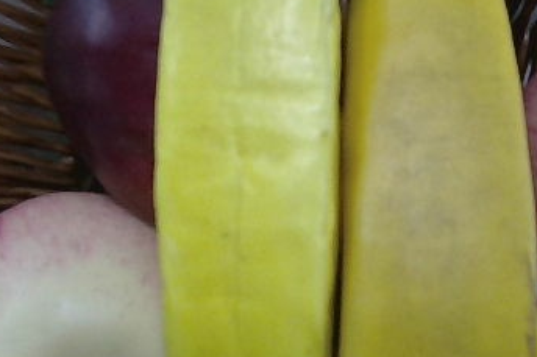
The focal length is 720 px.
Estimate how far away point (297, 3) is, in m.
0.116
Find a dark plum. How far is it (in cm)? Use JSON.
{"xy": [105, 19], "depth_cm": 16.5}
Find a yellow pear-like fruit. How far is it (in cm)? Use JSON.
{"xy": [437, 331], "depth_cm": 11.2}
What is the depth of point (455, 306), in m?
0.112
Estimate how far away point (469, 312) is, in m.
0.112
